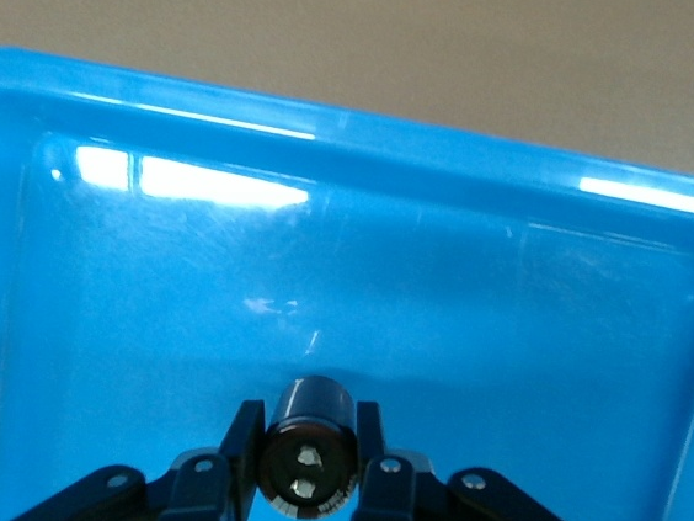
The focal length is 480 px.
1. So how far away from us is the spot at (625,307) in this picture? No need to be exact.
192 mm
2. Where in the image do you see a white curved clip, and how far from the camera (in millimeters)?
not found
3. At which pixel can you see a capacitor, and how far away, in millimeters?
(308,460), 137 mm
